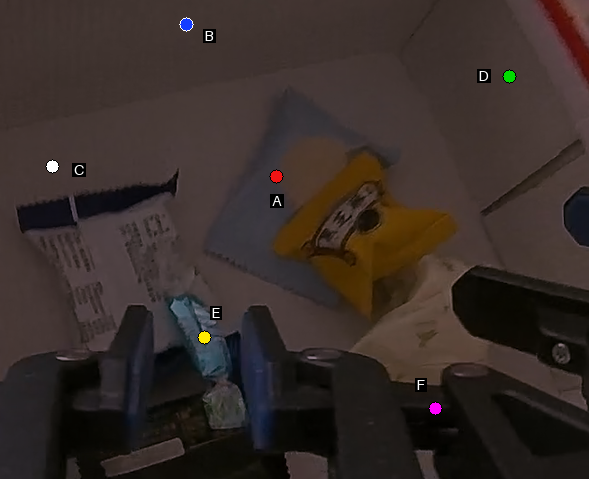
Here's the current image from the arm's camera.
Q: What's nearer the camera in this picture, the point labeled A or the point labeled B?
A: The point labeled B.
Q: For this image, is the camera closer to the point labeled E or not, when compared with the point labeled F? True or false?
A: False.
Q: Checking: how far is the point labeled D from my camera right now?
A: 28.8 centimeters.
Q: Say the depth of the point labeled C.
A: 26.7 centimeters.
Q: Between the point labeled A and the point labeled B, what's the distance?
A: 7.8 centimeters.
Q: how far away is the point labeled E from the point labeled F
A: 15.0 centimeters.
